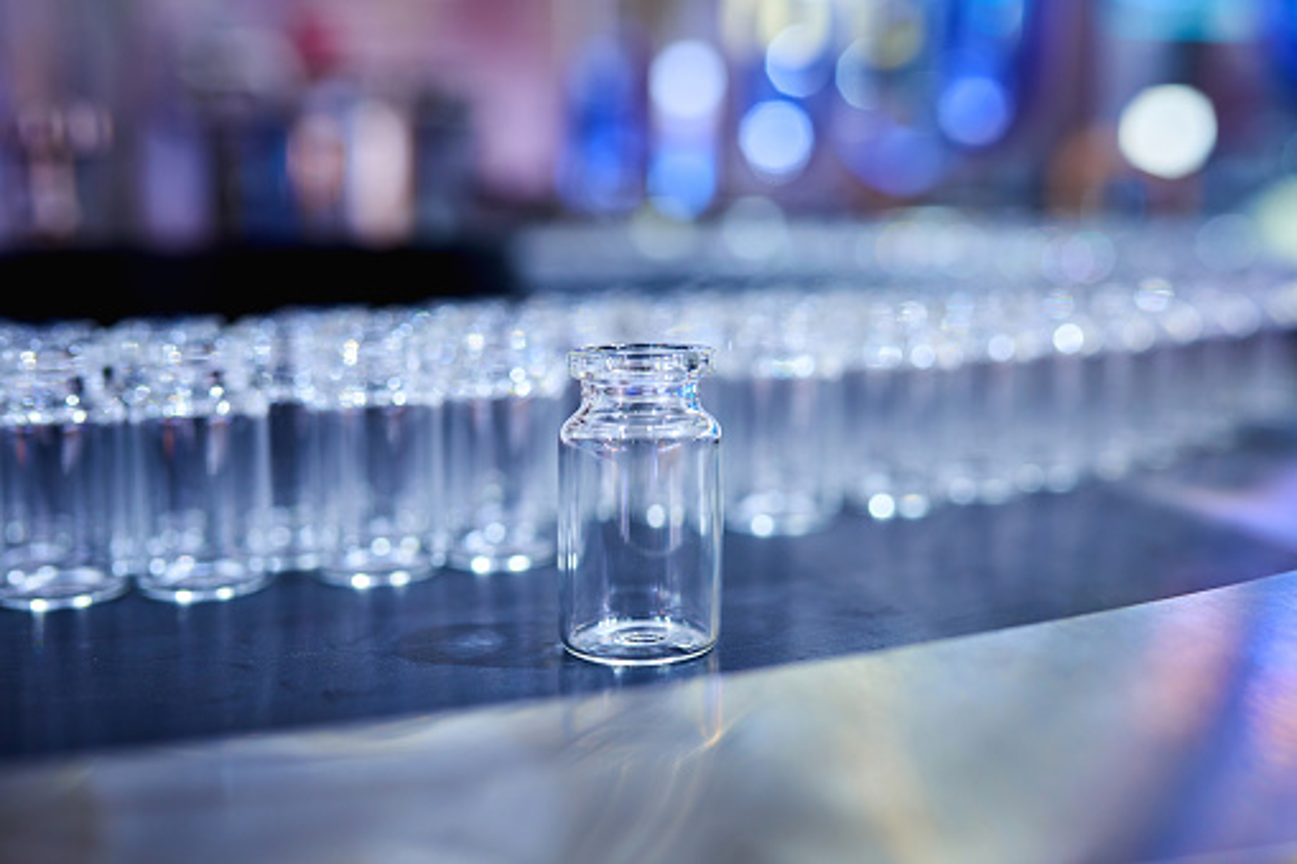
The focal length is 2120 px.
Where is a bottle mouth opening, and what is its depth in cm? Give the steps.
Pixel: (640, 360)
Edges: (569, 363), (709, 360)
Span in the image = √((709 − 569)² + (363 − 360)²) = 140 px
Actual span ≈ 2.0 cm
Depth = focal length × actual span / span in the image = 2120 × 2.0 / 140 = 30.3 cm
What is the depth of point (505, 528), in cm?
36.3
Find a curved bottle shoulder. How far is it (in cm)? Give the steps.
Pixel: (640, 426)
Edges: (564, 426), (719, 424)
Span in the image = √((719 − 564)² + (426 − 424)²) = 155 px
Actual span ≈ 2.3 cm
Depth = focal length × actual span / span in the image = 2120 × 2.3 / 155 = 31.5 cm
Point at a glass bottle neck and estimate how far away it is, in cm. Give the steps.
Pixel: (640, 393)
Edges: (582, 393), (696, 393)
Span in the image = 696 − 582 = 114 px
Actual span ≈ 1.7 cm
Depth = focal length × actual span / span in the image = 2120 × 1.7 / 114 = 31.6 cm
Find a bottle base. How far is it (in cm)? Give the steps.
Pixel: (638, 643)
Edges: (564, 643), (714, 640)
Span in the image = √((714 − 564)² + (643 − 640)²) = 150 px
Actual span ≈ 2.1 cm
Depth = focal length × actual span / span in the image = 2120 × 2.1 / 150 = 29.7 cm
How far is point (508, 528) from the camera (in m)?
0.363
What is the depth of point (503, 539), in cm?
35.9
